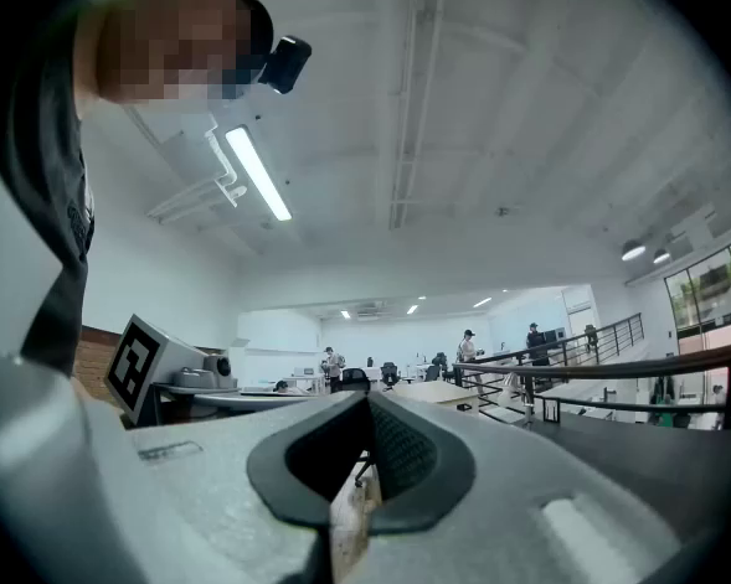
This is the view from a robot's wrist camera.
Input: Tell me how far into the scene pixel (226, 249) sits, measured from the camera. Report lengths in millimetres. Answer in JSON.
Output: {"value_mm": 2759}
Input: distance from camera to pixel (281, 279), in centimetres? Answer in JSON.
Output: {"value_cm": 299.8}
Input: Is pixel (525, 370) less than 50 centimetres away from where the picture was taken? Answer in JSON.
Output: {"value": false}
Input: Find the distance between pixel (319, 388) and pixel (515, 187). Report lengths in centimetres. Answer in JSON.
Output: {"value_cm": 636.6}
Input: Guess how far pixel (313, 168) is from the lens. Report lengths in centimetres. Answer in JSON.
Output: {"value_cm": 199.3}
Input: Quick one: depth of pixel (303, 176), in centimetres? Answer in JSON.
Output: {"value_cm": 207.7}
